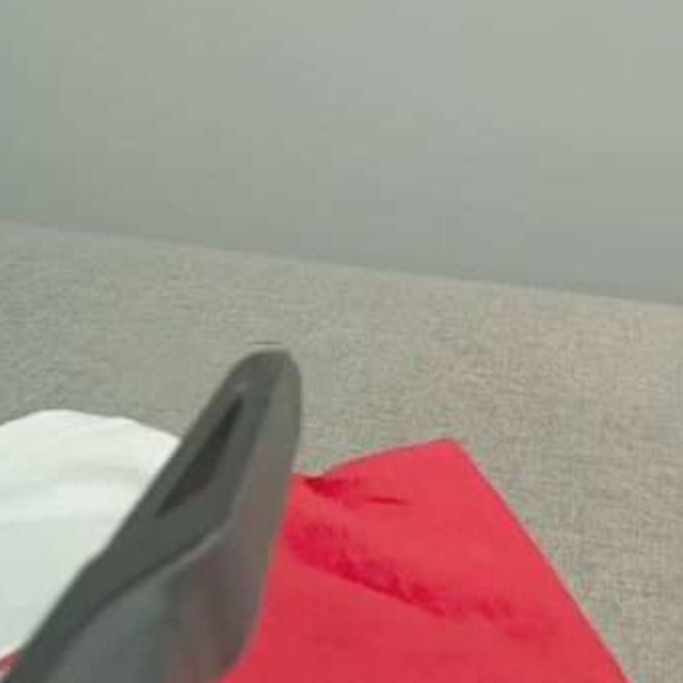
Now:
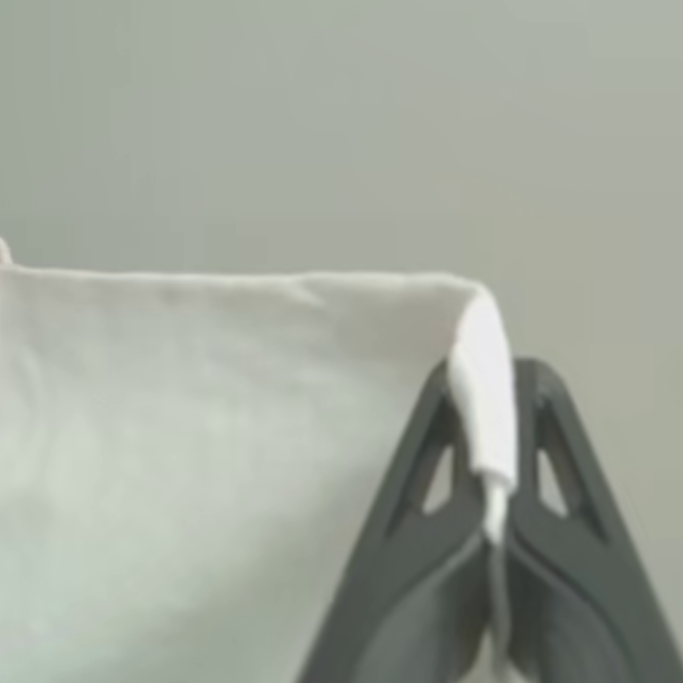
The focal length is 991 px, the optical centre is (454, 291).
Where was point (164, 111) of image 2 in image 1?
out of view
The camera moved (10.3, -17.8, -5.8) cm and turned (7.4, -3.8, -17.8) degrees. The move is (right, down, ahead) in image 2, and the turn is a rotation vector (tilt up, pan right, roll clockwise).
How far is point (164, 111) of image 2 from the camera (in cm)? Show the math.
Match in image 1: out of view, so can't triangulate
Depth ≈ 61.6 cm
